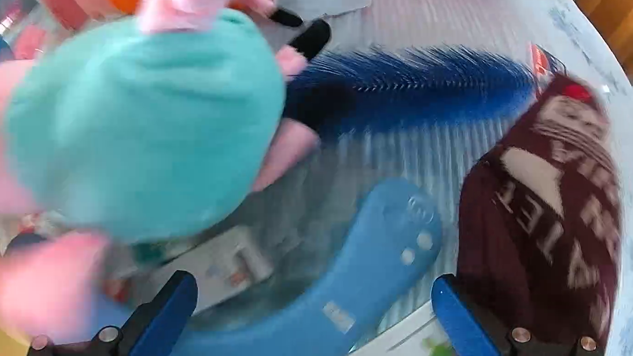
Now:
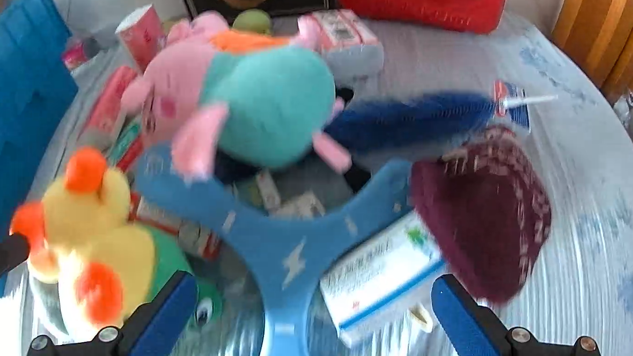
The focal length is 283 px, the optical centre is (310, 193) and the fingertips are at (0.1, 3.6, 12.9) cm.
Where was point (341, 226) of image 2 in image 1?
[321, 317]
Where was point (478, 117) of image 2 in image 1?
[512, 97]
